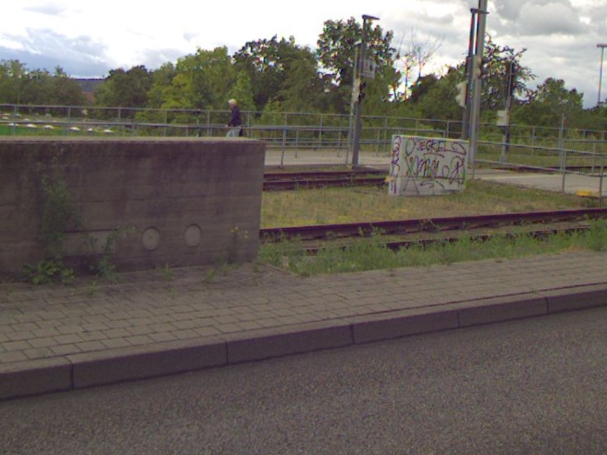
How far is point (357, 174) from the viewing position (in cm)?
2084

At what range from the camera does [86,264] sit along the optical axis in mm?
6576

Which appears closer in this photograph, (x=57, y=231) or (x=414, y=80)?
(x=57, y=231)

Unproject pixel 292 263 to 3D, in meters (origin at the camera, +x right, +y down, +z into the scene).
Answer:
(-0.11, 0.29, 7.51)

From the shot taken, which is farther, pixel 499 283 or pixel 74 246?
pixel 499 283

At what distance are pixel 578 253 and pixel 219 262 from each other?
376 centimetres

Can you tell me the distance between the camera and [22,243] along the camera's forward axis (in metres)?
6.32

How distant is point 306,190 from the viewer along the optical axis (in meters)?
17.7

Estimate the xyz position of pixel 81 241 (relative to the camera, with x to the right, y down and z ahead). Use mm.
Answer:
(-1740, 107, 6629)

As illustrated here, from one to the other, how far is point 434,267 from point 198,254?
2039mm

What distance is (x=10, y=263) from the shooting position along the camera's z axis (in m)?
6.26

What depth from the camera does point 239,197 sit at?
7473mm

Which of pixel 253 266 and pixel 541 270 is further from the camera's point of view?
pixel 541 270

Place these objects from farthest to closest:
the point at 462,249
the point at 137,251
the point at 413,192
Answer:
the point at 413,192 > the point at 462,249 > the point at 137,251

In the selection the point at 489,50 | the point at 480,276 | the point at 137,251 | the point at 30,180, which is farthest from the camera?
the point at 489,50

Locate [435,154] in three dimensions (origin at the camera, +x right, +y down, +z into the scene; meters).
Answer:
(2.98, -1.62, 19.83)

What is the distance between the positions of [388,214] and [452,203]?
261 cm

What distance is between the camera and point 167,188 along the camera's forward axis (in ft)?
23.0

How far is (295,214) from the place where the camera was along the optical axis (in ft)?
47.1

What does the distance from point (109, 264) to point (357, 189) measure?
38.3ft

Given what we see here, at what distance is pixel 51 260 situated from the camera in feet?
21.1

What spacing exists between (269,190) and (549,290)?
1050cm

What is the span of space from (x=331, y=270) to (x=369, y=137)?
90.4 ft
